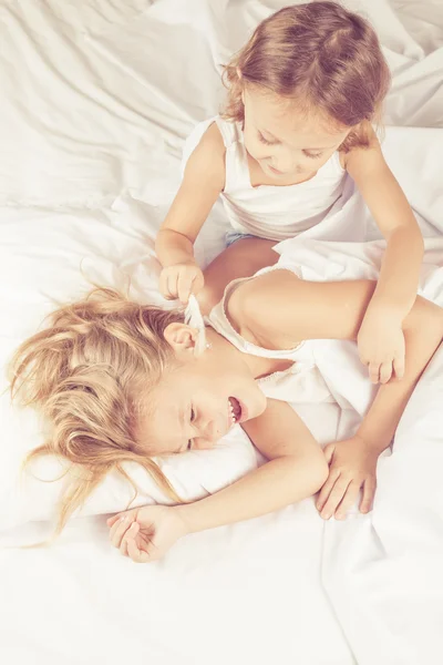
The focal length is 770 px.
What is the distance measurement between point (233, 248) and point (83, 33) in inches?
28.3

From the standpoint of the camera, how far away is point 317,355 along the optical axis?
1.17 metres

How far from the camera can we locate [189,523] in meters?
1.04

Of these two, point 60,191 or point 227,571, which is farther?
point 60,191

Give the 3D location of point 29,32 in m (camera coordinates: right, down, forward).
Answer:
(-0.43, -0.68, 1.73)

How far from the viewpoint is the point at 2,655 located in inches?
36.2

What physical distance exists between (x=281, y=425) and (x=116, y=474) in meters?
0.26

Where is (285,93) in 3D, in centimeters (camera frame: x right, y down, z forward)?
(8, -31, 98)

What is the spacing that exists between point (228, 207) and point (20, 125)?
0.52m

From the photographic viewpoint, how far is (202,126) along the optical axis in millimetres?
1376

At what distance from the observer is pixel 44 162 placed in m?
1.56

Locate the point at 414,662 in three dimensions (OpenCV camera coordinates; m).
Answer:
(0.22, 0.38, 0.89)

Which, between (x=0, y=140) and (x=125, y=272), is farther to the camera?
(x=0, y=140)

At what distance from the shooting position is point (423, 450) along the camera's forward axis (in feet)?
3.38

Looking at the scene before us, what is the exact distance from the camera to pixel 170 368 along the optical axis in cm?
109

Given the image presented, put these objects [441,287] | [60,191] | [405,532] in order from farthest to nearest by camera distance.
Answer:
[60,191] → [441,287] → [405,532]

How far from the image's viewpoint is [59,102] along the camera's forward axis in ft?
5.35

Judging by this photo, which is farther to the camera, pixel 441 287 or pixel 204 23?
pixel 204 23

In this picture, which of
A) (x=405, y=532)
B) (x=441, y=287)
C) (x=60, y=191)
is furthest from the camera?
(x=60, y=191)

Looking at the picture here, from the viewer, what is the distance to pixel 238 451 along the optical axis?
3.69 feet

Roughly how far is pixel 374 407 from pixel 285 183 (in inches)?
16.4

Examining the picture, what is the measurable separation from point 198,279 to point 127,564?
434 mm

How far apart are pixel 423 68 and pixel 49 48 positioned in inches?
32.1
